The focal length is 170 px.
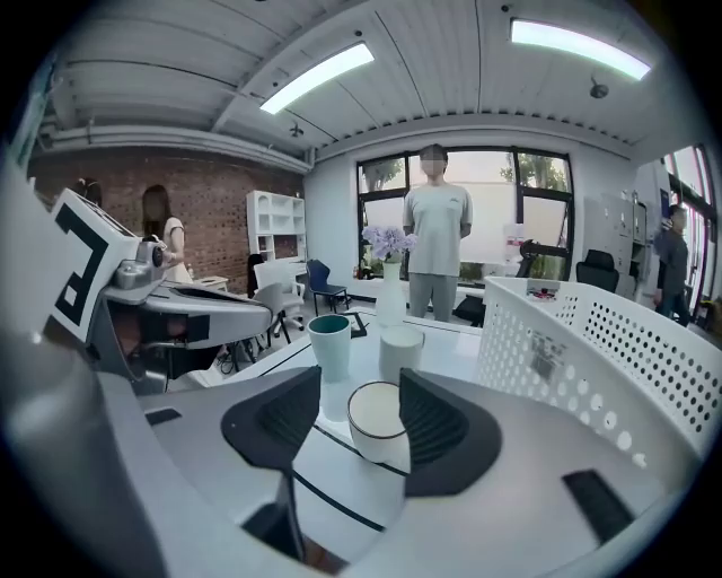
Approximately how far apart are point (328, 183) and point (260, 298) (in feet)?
8.812

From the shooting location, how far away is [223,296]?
0.138 m

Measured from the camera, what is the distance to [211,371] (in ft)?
3.904

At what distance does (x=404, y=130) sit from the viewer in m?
1.938

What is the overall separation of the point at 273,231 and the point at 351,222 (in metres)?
1.304

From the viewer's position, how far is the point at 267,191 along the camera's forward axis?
8.159 feet

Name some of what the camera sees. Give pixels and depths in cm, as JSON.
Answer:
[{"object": "vase", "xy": [390, 303], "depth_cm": 52.0}, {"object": "teal cup", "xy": [328, 346], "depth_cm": 28.1}, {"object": "white cup", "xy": [379, 425], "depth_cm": 14.0}]

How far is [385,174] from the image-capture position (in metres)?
2.658

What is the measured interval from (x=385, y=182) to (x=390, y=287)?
2860mm

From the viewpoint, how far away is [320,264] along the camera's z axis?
8.185 ft

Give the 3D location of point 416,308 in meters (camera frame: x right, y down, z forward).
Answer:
(0.448, 0.178, 1.332)

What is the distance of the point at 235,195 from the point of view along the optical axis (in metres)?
2.046

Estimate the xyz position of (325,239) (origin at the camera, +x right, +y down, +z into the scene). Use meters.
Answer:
(-0.692, -0.903, 3.180)

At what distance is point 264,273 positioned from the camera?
203.4 centimetres

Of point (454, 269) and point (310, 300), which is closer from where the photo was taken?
point (454, 269)

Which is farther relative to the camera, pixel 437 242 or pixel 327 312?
pixel 327 312

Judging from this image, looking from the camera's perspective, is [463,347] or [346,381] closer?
[346,381]

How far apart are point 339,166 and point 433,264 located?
8.926 feet
